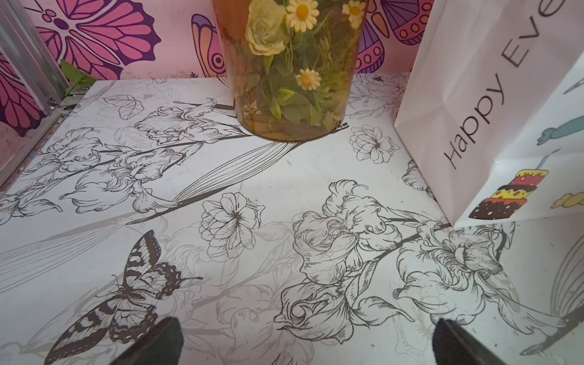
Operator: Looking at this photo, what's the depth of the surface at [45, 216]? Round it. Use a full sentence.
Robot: Looking through the camera, the surface at [45, 216] is about 23 centimeters away.
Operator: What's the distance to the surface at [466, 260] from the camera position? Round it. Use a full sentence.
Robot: The camera is separated from the surface at [466, 260] by 20 centimeters.
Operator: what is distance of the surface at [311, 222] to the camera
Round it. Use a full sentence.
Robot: The camera sees the surface at [311, 222] at a depth of 22 centimeters.
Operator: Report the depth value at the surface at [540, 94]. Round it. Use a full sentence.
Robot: The camera sees the surface at [540, 94] at a depth of 13 centimeters.
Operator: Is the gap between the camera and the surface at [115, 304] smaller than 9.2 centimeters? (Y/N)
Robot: N
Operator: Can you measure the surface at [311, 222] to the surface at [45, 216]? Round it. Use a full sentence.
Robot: The Euclidean distance from the surface at [311, 222] to the surface at [45, 216] measures 22 centimeters.
